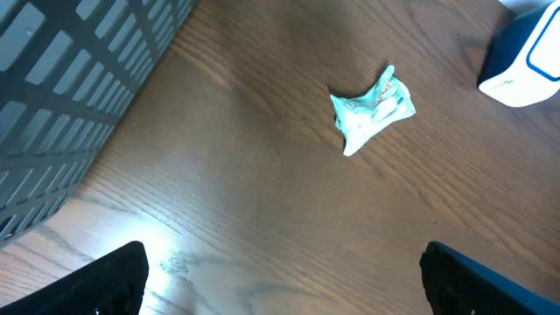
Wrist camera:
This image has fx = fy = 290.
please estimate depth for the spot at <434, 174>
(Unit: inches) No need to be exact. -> 17
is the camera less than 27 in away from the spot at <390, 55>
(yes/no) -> Yes.
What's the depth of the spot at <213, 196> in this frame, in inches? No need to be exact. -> 14
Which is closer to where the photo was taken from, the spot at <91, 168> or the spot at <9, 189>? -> spot at <9, 189>
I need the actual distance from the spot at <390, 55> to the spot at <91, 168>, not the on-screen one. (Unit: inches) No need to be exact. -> 16
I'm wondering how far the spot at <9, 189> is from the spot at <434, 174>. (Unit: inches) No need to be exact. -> 18
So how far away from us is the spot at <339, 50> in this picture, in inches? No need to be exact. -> 15
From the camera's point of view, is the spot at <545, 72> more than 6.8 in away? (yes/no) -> Yes.
